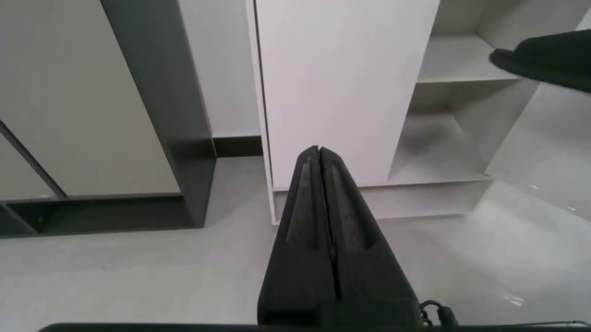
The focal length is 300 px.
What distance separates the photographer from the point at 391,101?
0.45 meters

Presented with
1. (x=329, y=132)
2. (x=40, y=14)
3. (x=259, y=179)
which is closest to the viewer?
(x=40, y=14)

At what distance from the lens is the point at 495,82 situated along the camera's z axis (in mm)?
553

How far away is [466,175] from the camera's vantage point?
0.58m

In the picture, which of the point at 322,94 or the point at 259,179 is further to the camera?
the point at 259,179

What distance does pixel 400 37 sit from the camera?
0.39 metres

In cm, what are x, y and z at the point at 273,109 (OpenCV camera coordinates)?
(-3.1, -9.0, 44.8)

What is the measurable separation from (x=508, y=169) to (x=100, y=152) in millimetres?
708

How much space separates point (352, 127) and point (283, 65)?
151mm

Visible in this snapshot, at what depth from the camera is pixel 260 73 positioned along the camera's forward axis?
41.2cm

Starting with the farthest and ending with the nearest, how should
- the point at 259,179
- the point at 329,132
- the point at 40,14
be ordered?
the point at 259,179 > the point at 329,132 > the point at 40,14

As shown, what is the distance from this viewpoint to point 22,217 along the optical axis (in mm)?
577

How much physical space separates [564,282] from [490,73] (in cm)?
42.6

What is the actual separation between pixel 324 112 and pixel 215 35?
30.0cm

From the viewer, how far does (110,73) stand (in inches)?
15.48

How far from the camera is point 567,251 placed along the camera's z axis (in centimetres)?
61.3

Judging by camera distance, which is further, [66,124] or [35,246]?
[35,246]

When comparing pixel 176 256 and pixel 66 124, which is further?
pixel 176 256

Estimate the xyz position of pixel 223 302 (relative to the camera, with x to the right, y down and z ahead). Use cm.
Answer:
(-12.7, 24.0, 53.9)

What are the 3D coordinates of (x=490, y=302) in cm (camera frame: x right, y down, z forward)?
(35.4, 24.2, 53.8)

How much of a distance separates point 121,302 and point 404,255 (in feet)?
1.78

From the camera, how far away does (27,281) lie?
566 millimetres

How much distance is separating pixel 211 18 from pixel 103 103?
0.876ft
